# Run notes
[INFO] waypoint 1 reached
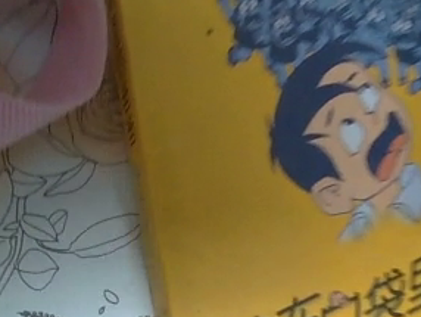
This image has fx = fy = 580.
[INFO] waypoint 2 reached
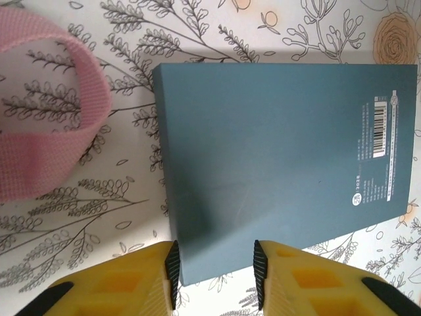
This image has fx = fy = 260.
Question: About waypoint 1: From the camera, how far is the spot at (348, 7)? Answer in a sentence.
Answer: The spot at (348, 7) sits about 15.6 centimeters away.

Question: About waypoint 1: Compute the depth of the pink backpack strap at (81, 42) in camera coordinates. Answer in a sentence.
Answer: It's 13.3 centimeters away.

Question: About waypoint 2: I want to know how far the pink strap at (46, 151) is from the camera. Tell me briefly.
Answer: 8.9 centimeters from the camera.

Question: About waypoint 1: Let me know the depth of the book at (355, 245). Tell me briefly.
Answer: About 15.3 centimeters from the camera.

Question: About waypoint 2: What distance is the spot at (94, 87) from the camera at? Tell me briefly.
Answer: About 9.6 centimeters.

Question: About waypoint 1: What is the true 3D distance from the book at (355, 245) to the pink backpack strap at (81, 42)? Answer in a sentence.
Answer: The distance is about 8.6 centimeters.

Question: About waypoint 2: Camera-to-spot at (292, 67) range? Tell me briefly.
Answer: Roughly 11.2 centimeters from the viewpoint.

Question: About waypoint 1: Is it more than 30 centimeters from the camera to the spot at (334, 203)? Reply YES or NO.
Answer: NO

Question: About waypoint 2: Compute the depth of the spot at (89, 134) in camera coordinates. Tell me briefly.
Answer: Looks like 9.0 centimeters.

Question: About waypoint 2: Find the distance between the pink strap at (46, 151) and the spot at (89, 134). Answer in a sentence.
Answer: I'd say 1.6 centimeters.

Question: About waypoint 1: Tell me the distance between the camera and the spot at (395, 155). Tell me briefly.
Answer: 15.9 centimeters or so.

